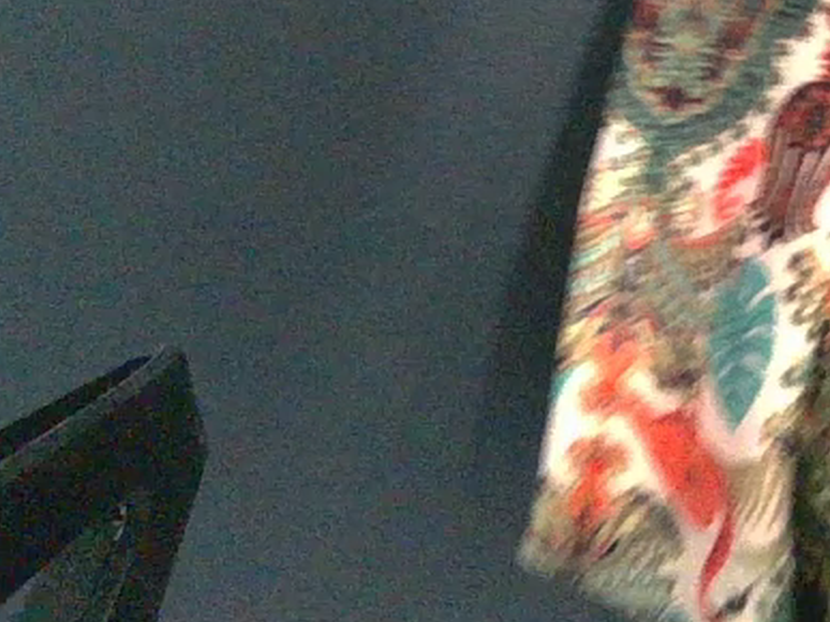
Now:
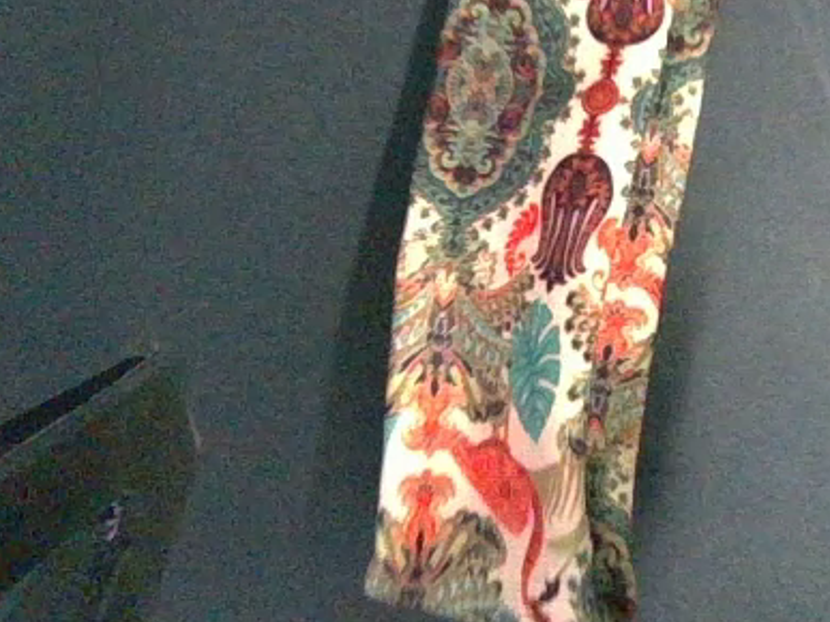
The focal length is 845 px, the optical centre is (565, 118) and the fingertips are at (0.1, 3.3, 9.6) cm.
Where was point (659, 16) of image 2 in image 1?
out of view
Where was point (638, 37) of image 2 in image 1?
out of view
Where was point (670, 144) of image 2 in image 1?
out of view
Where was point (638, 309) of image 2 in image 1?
out of view
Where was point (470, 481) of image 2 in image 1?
[649, 457]
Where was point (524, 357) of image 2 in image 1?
[728, 324]
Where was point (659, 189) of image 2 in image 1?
out of view
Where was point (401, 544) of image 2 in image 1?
[563, 515]
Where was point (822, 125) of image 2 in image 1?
out of view
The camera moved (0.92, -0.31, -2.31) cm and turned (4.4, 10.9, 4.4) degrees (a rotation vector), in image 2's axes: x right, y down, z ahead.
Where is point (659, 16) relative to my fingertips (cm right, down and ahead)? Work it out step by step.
Match in image 1: out of view, so can't triangulate
Depth ≈ 12.4 cm
Right of the camera = (x - centre x) · depth / focal length = (659 - 565) · 12.4 / 845 = 1.4 cm
Down from the camera = (y - centre y) · depth / focal length = (16 - 118) · 12.4 / 845 = -1.5 cm
Offset = (right, down, depth) - fingertips = (1.4, -1.5, 12.4) - (0.1, 3.3, 9.6) = (1.3, -4.8, 2.8) cm
Would the fingertips close on that exact spot? no
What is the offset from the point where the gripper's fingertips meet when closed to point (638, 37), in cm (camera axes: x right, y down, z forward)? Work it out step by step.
Match in image 1: out of view, so can't triangulate
Depth ≈ 12.3 cm
Right of the camera = (x - centre x) · depth / focal length = (638 - 565) · 12.3 / 845 = 1.1 cm
Down from the camera = (y - centre y) · depth / focal length = (37 - 118) · 12.3 / 845 = -1.2 cm
Offset = (right, down, depth) - fingertips = (1.1, -1.2, 12.3) - (0.1, 3.3, 9.6) = (1.0, -4.5, 2.7) cm
Would the fingertips close on that exact spot? no
